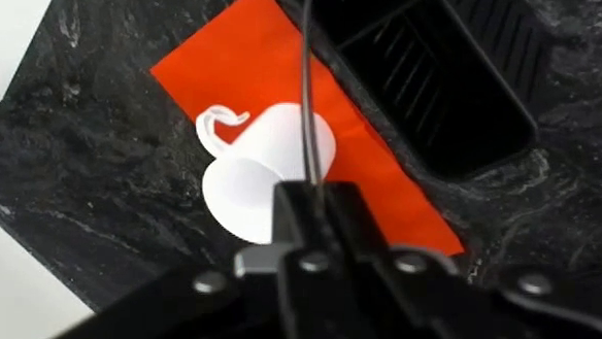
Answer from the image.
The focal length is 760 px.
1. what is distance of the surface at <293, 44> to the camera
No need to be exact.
Around 532 millimeters.
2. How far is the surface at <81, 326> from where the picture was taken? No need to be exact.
I'd estimate 106 millimeters.
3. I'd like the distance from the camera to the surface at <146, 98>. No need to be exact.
The depth is 608 millimeters.
